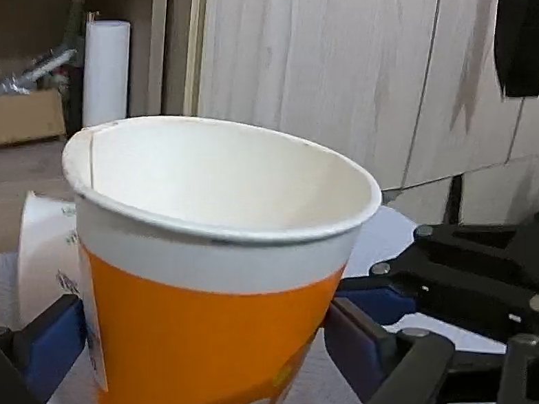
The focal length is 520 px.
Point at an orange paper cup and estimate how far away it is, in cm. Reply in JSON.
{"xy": [216, 235], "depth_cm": 9.5}
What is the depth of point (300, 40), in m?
0.606
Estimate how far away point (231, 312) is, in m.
0.105
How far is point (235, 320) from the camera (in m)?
0.106
